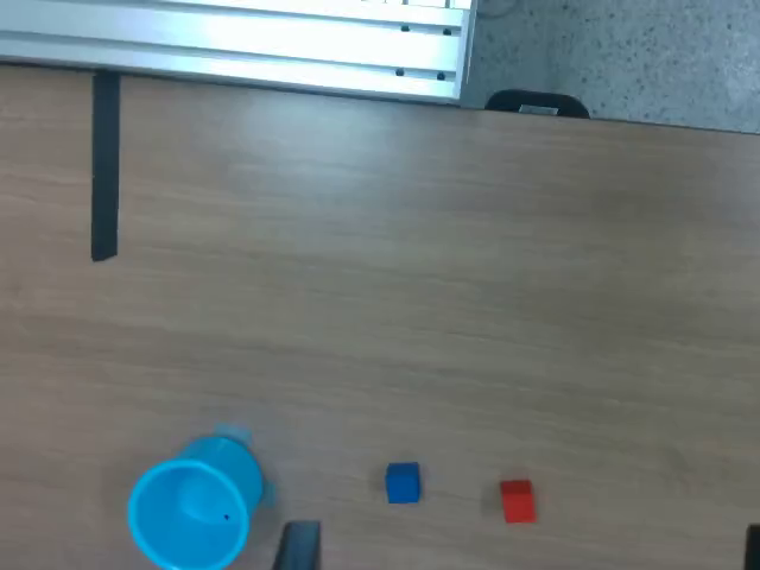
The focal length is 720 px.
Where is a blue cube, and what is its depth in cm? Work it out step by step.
Position in the image: (401, 475)
Edges: (403, 463), (403, 502)
Size in pixels = 502 − 463 = 39 px
Actual size ≈ 3.3 cm
Distance = focal length × actual size / size in pixels = 720 × 3.3 / 39 = 60.9 cm
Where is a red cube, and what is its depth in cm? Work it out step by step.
Position in the image: (518, 501)
Edges: (515, 482), (521, 522)
Size in pixels = √((521 − 515)² + (522 − 482)²) = 40 px
Actual size ≈ 3.2 cm
Distance = focal length × actual size / size in pixels = 720 × 3.2 / 40 = 57.6 cm
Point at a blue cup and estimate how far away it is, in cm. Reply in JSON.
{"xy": [194, 505], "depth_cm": 65.9}
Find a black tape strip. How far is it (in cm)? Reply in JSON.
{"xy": [107, 82], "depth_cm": 59.7}
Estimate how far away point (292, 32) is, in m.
0.52
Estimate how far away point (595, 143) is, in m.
0.57
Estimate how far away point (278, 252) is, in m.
0.61
